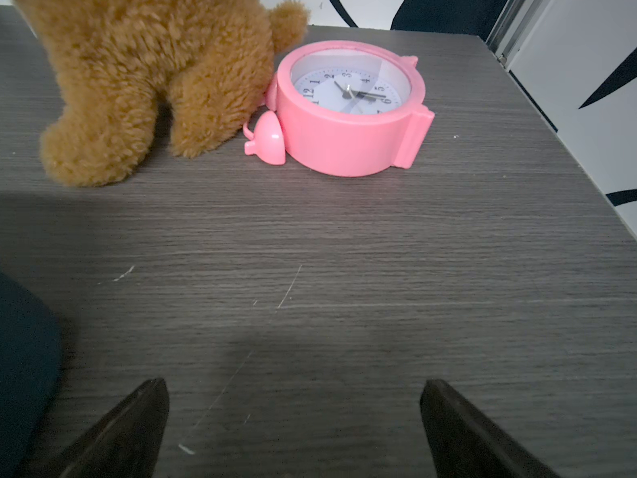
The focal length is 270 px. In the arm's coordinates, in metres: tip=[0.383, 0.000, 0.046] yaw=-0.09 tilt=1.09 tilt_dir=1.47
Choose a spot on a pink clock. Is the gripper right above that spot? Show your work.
Pink clock: at (347, 118)
Where the gripper would land: (299, 404)
Offset right in the image ≈ 0.027 m
Offset up in the image ≈ 0.139 m
Image right, in the arm's axes = (cos(yaw), sin(yaw)) = (cos(-0.09), sin(-0.09)) = (0.996, -0.090)
Image up, in the arm's axes = (-sin(yaw), cos(yaw)) = (0.090, 0.996)
Move = offset right · image right + offset up · image up = 0.027 · (0.996, -0.090) + 0.139 · (0.090, 0.996) = (0.039, 0.136) m
Target = tip + move = (0.383, 0.000) + (0.039, 0.136) = (0.422, 0.136) m
Length of the move = √(0.039² + 0.136²) = 0.141 m
Lined up (within 0.02 m)? 0.141 ≥ 0.02, so no
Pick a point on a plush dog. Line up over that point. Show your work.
Plush dog: at (137, 49)
Where the gripper would land: (299, 404)
Offset right in the image ≈ -0.094 m
Offset up in the image ≈ 0.152 m
Image right, in the arm's axes = (cos(yaw), sin(yaw)) = (cos(-0.09), sin(-0.09)) = (0.996, -0.090)
Image up, in the arm's axes = (-sin(yaw), cos(yaw)) = (0.090, 0.996)
Move = offset right · image right + offset up · image up = -0.094 · (0.996, -0.090) + 0.152 · (0.090, 0.996) = (-0.080, 0.160) m
Target = tip + move = (0.383, 0.000) + (-0.080, 0.160) = (0.303, 0.160) m
Length of the move = √((-0.080)² + 0.160²) = 0.179 m
Lined up already (within 0.02 m)? 0.179 ≥ 0.02, so no
